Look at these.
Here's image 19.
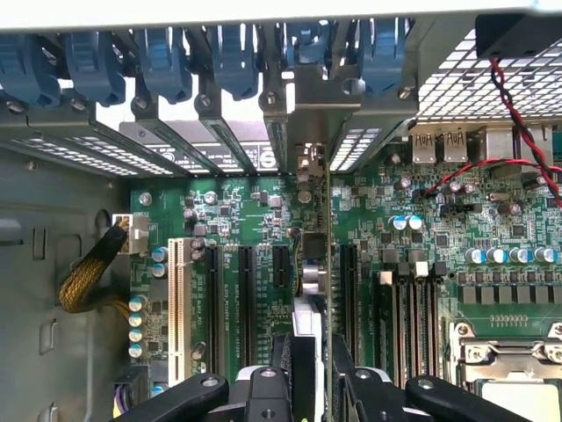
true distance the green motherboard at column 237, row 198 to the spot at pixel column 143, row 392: 13.0 cm
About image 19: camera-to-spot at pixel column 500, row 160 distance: 16.5 cm
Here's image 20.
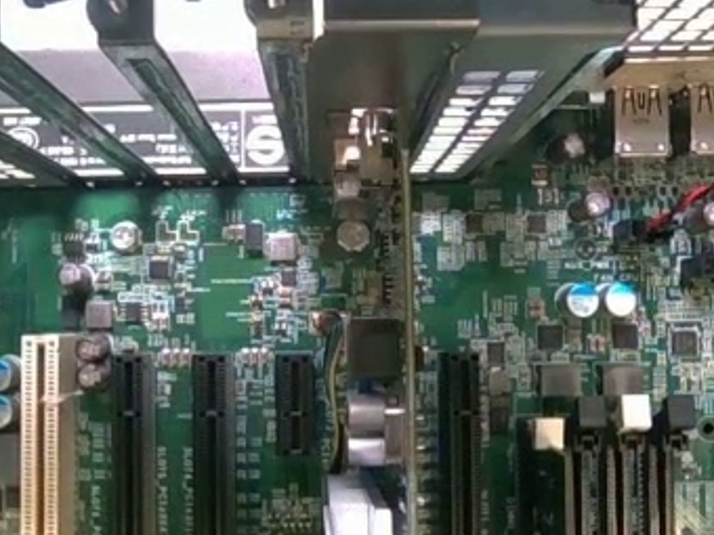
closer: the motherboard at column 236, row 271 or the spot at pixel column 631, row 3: The spot at pixel column 631, row 3
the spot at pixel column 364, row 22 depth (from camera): 10.3 cm
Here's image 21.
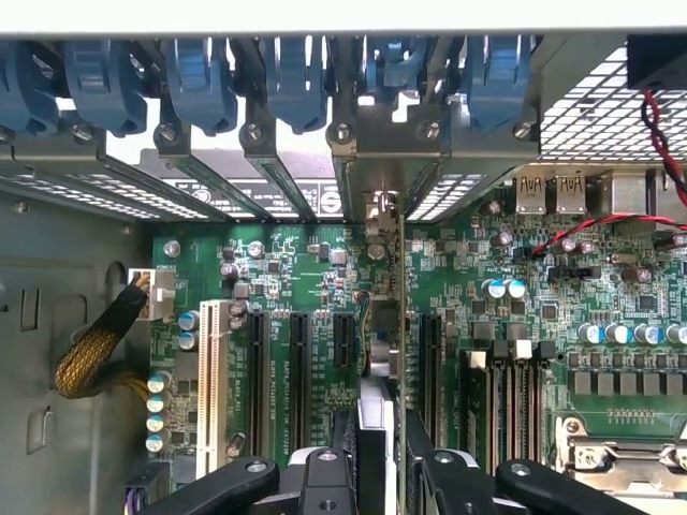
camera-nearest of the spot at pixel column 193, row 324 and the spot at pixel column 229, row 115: The spot at pixel column 229, row 115
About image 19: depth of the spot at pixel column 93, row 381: 18.9 cm
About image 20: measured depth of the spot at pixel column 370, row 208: 21.2 cm
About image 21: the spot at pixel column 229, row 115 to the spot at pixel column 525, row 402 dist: 18.2 cm
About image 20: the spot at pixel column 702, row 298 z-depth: 21.5 cm
